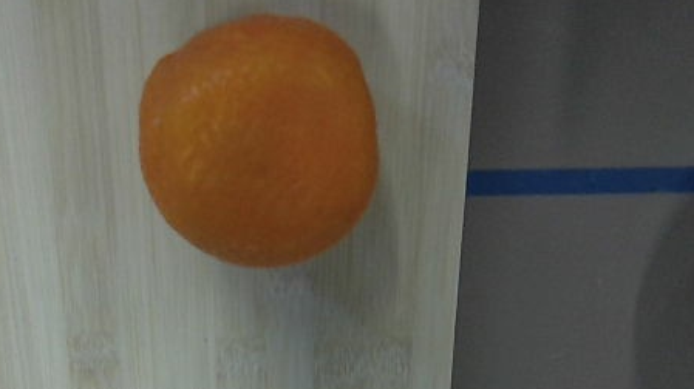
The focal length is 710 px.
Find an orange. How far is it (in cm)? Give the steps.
Location: (260, 145)
Opposite edges: (139, 149), (374, 133)
Size in pixels = sqrt((374 - 139)^2 + (149 - 133)^2) = 236 px
Physical size: about 6.6 cm
Depth = focal length * physical size / size in pixels = 710 * 6.6 / 236 = 19.9 cm
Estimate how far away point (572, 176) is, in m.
0.27
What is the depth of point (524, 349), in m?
0.29
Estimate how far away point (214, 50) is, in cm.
19.8
